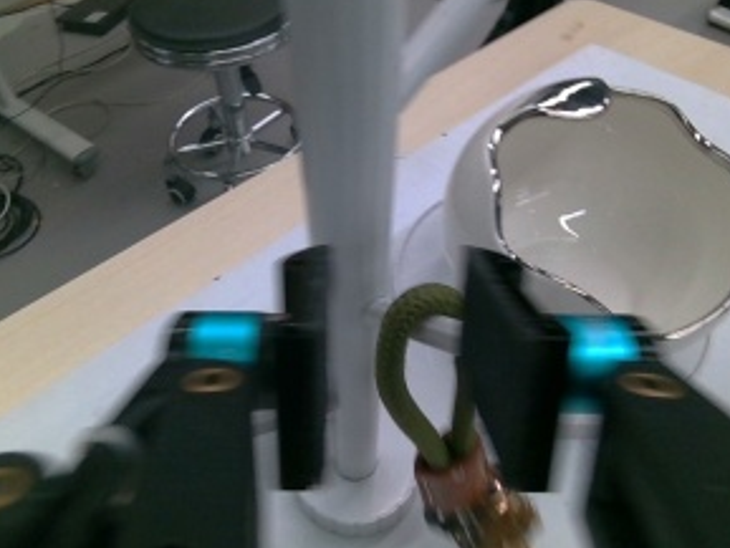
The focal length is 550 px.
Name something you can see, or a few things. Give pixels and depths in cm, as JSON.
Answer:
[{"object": "post", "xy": [344, 155], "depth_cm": 10.4}]

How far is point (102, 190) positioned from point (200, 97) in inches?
16.91

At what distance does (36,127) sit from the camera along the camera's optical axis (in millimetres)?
1400

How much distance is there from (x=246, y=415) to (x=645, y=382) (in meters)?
0.050

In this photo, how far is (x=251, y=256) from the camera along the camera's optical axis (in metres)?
0.339

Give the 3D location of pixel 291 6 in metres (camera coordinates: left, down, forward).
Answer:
(0.011, -0.042, 0.084)

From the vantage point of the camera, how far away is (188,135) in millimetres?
1462

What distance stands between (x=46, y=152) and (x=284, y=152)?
662 millimetres

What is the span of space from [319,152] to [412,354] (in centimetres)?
18.9

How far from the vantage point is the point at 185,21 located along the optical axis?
37.06 inches

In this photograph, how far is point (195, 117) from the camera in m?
1.512

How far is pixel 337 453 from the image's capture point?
0.223 metres

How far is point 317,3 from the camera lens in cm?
8.2

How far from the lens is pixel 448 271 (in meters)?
0.312

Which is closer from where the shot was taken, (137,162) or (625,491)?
(625,491)

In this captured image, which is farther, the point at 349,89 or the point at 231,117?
the point at 231,117

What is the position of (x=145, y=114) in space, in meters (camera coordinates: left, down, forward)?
(0.628, -0.454, 1.531)

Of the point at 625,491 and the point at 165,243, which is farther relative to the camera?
the point at 165,243
